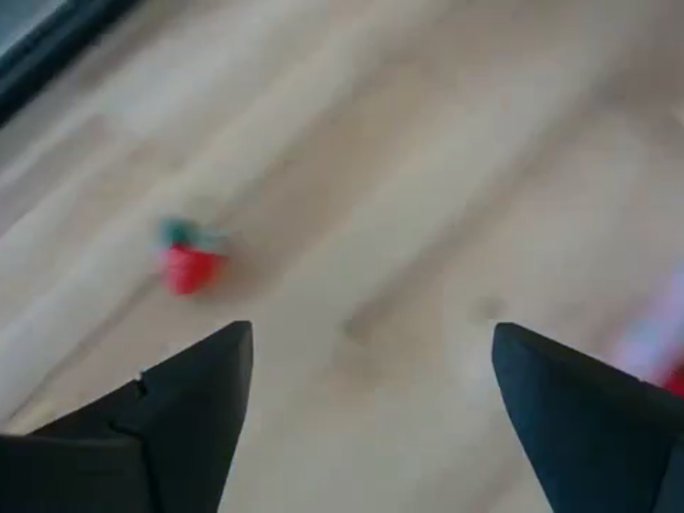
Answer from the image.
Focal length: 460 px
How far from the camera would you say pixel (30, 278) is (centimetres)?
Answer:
26.8cm
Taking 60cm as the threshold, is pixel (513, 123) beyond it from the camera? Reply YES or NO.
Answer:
NO
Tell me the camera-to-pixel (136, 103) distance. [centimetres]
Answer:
27.9cm
